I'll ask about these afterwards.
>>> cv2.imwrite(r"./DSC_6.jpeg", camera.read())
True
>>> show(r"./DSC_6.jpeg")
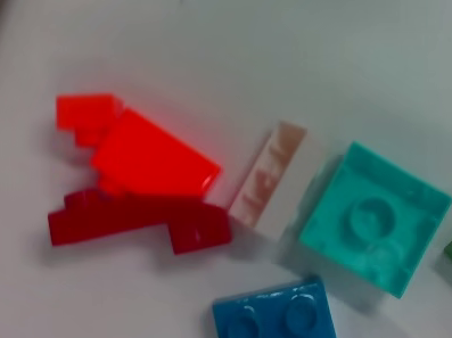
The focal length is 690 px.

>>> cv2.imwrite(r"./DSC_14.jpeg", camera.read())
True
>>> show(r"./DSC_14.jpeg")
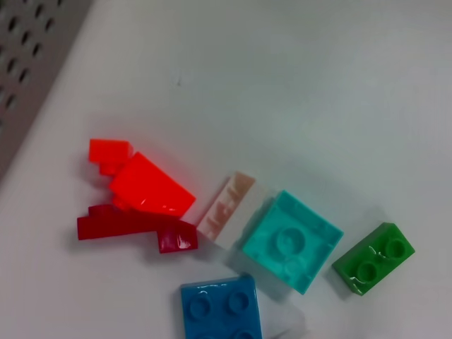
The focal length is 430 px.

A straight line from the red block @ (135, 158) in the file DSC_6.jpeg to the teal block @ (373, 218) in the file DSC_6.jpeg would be 2.7 inches long.
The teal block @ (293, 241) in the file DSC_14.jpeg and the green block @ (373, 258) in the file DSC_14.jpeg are 1.4 inches apart.
